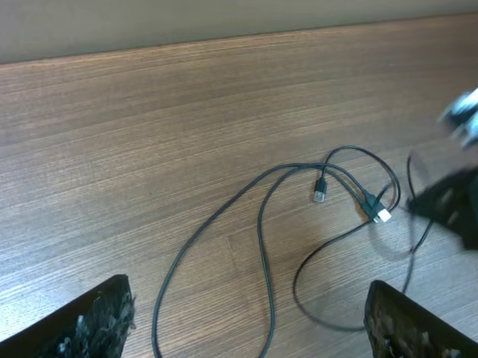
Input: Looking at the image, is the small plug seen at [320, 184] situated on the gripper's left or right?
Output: right
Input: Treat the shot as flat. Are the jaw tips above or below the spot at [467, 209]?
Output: below
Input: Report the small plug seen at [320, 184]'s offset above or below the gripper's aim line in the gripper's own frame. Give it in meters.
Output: down: 0.125 m
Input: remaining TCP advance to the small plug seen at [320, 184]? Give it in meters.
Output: approximately 0.317 m
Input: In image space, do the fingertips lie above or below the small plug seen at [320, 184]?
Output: below
